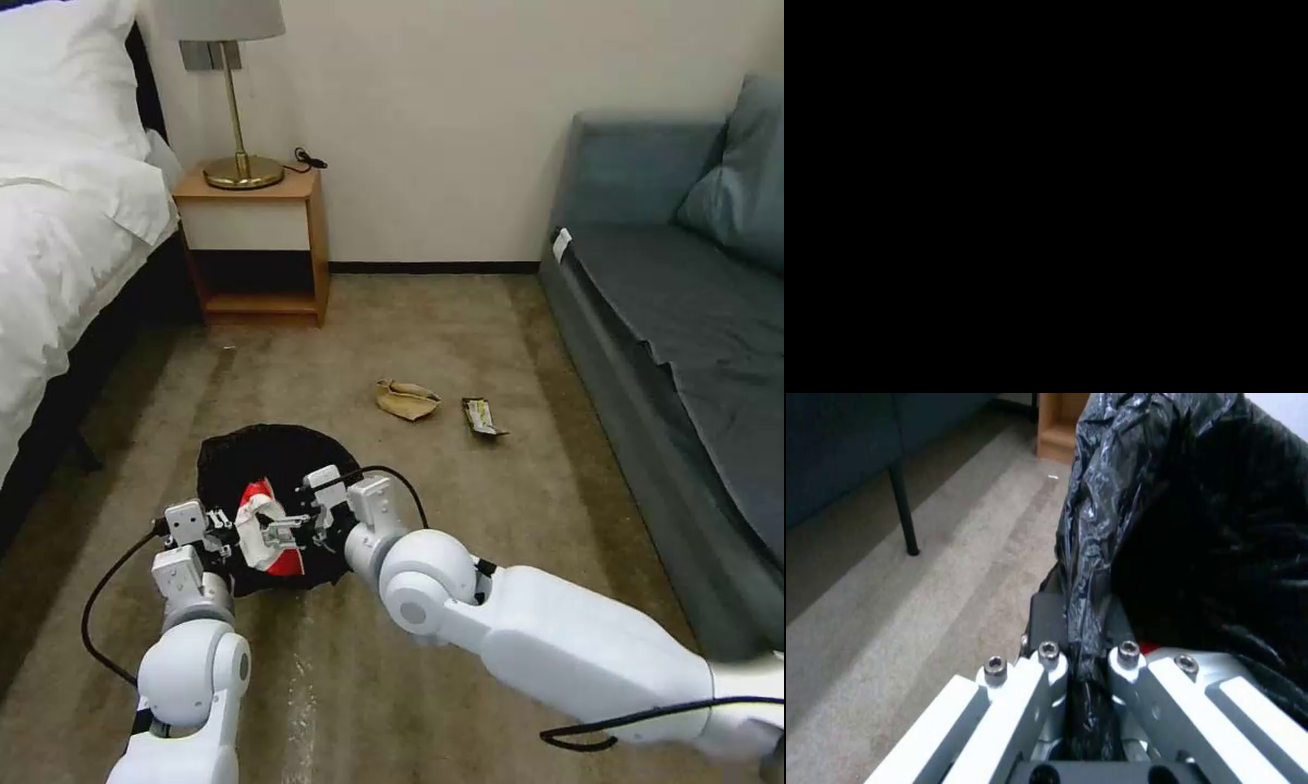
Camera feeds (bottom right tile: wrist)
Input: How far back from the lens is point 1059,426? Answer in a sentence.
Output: Along the camera's viewing axis, point 1059,426 is 115.1 cm out.
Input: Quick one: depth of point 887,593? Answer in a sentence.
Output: Measured from the camera, point 887,593 is 59.1 cm away.
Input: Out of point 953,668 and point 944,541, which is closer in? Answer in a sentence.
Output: Between point 953,668 and point 944,541, the one that comes first in depth is point 953,668.
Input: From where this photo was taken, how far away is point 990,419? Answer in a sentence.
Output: Point 990,419 has a depth from the camera of 135.8 cm.
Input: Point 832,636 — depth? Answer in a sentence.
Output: The distance between the lens and point 832,636 is 51.0 cm.
